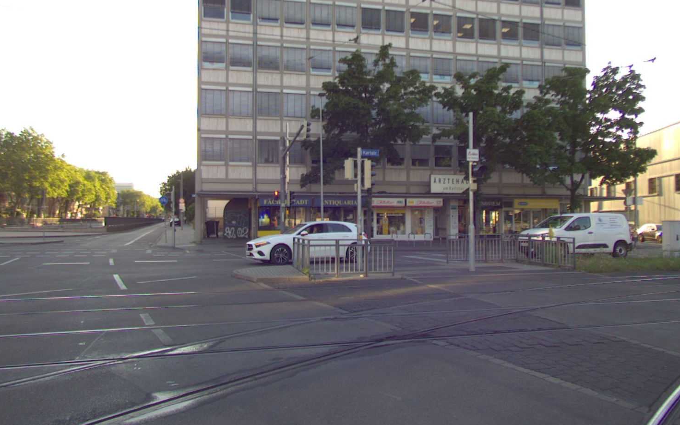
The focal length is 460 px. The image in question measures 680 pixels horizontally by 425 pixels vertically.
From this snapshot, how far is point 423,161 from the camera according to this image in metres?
34.2

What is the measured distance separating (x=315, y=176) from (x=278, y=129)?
471 cm

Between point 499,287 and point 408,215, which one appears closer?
point 499,287

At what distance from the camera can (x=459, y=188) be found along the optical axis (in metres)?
31.7

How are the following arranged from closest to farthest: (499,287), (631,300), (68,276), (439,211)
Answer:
(631,300)
(499,287)
(68,276)
(439,211)

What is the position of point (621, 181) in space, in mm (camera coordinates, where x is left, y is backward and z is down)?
(-17927, -30671, -1980)

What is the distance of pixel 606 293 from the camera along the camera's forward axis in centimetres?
1009

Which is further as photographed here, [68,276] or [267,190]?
[267,190]

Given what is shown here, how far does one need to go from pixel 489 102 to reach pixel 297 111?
12043 mm

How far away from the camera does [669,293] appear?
10525mm

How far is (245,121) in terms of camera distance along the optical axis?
29.8 m

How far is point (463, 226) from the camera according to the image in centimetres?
3433

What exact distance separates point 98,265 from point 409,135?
17.4 m

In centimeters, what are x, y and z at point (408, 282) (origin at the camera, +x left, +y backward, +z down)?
(-161, -1123, 164)

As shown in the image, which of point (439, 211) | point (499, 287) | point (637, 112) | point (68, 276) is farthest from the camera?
point (439, 211)

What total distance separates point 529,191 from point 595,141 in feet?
23.2

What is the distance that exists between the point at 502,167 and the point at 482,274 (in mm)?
23370

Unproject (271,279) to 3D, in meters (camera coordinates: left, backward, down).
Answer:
(1.61, -10.72, 1.51)

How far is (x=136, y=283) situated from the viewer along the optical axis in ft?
35.0

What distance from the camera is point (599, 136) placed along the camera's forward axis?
28503 mm

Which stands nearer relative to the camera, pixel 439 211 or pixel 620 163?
pixel 620 163

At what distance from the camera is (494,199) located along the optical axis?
32.1 m

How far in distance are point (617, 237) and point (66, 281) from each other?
1927 centimetres
